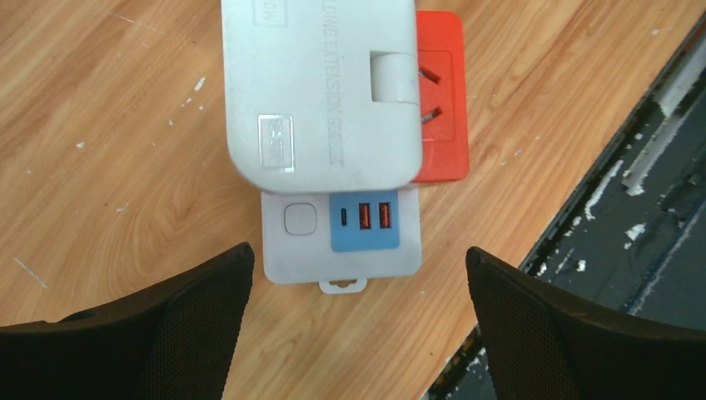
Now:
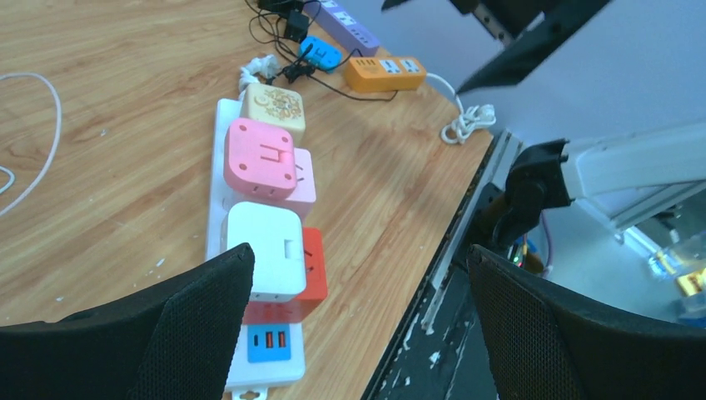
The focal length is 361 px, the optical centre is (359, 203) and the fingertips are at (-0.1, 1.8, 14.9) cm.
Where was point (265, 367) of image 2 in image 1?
[359, 259]
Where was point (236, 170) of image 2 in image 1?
out of view
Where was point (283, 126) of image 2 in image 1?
out of view
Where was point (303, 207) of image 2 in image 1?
out of view
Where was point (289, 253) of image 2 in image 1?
[382, 89]
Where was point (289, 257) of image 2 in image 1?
[382, 98]
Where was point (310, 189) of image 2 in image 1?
out of view
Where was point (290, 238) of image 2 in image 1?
[384, 50]
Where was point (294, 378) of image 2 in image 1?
[401, 274]
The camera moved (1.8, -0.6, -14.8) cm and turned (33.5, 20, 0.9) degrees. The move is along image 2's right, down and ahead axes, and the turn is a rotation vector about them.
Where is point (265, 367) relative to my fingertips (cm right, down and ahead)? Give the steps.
Match in image 1: (359, 259)
Lens distortion: small
Corrected for the turn = (359, 259) rotated by (-33.5, -20, -0.9) degrees = (202, 553)
Shift in y = 553 - 367 = 186 px
Pixels from centre = 553 - 203 = 350 px
Depth = (focal length · move down - pixels from centre · move ahead) / shift = (361 · (-0.6) - 350 · (-14.8)) / 186 = (-216.6 - (-5180)) / 186 = 4963.4 / 186 = 26.7 cm
Right of the camera = (x - centre x) · depth / focal length = (265 - 359) · 26.7 / 361 = -7.0 cm
Down from the camera = (y - centre y) · depth / focal length = (367 - 203) · 26.7 / 361 = 12.1 cm
From the fingertips = (right, down, depth) - fingertips = (-7.0, 12.1, 26.7) - (-0.1, 1.8, 14.9) = (-6.9, 10.3, 11.8) cm
Is that point where the fingertips would close? no
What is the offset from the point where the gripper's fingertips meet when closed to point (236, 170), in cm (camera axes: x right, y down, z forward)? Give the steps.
Match in image 1: out of view, so can't triangulate
Estimated depth ≈ 26.0 cm
Right of the camera = (x - centre x) · depth / focal length = (236 - 359) · 26.0 / 361 = -8.9 cm
Down from the camera = (y - centre y) · depth / focal length = (170 - 203) · 26.0 / 361 = -2.4 cm
From the fingertips = (right, down, depth) - fingertips = (-8.9, -2.4, 26.0) - (-0.1, 1.8, 14.9) = (-8.8, -4.2, 11.1) cm
Is that point where the fingertips would close? no
